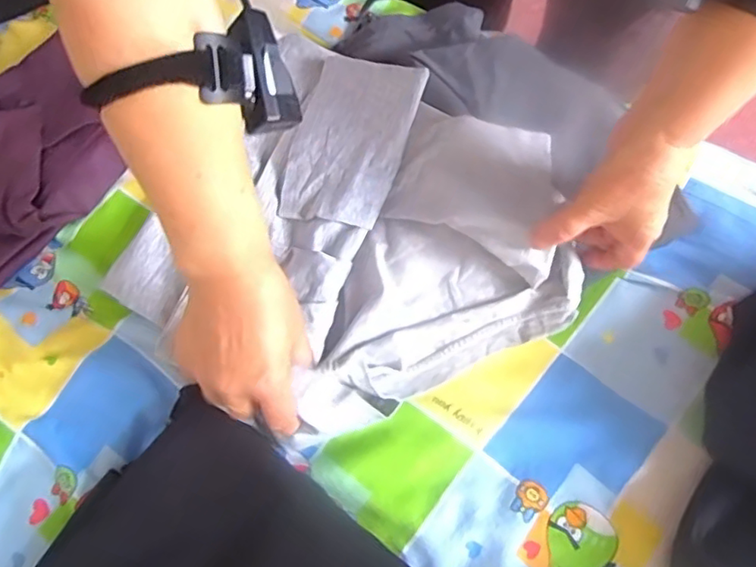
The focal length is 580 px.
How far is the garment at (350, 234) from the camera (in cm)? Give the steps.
Opposite edges: (255, 136), (549, 335)
Physical size ~ 28.1 cm
Size in pixels = sqrt((549 - 255)**2 + (335 - 136)**2) = 355 px
Depth = focal length * physical size / size in pixels = 580 * 28.1 / 355 = 45.9 cm
